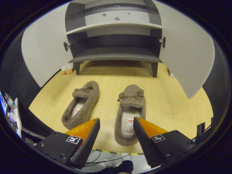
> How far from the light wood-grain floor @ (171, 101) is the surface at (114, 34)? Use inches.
24 in
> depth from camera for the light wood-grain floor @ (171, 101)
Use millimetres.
263 mm
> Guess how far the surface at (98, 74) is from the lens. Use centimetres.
43 cm
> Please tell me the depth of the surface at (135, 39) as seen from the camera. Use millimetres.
468 mm
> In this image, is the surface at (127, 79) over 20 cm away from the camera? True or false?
True
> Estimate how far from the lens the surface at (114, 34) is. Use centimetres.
47 cm
